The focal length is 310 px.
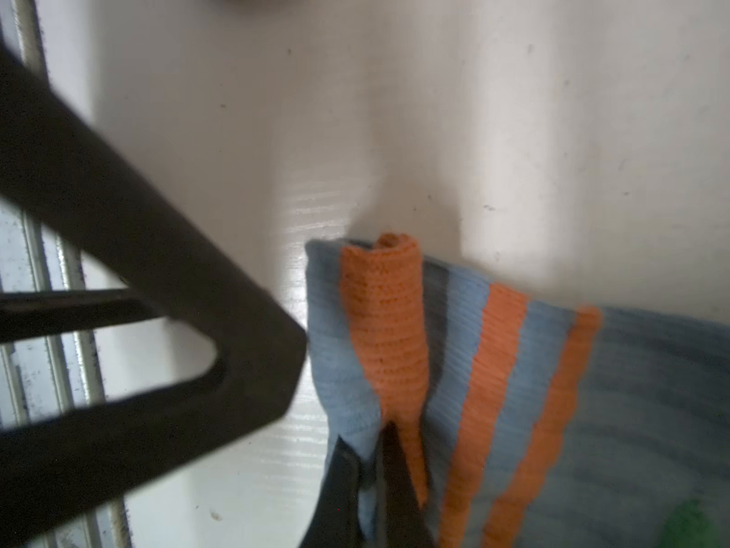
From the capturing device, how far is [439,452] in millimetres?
93

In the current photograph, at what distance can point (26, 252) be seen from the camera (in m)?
0.133

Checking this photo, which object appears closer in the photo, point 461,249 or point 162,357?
point 461,249

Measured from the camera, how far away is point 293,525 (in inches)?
4.90

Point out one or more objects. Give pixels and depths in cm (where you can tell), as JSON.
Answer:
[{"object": "white table", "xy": [533, 142], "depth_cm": 8.5}, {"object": "grey-blue sock", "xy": [651, 403]}]

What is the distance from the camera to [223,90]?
0.337 ft

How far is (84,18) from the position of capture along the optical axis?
11.2 centimetres

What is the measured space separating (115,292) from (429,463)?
4.47 inches

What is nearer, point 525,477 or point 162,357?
point 525,477

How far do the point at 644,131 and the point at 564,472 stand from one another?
0.090 metres

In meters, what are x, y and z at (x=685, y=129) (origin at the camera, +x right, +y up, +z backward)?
(0.081, 0.034, -0.077)

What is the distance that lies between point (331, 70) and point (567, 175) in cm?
7.5

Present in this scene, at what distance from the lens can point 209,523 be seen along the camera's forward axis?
0.440ft

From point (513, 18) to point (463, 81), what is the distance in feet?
0.061

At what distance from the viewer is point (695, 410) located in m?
0.080

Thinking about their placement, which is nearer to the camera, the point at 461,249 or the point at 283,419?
the point at 461,249

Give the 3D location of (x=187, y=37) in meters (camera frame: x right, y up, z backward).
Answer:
(-0.061, 0.076, -0.103)

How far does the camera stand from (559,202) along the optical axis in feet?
0.280
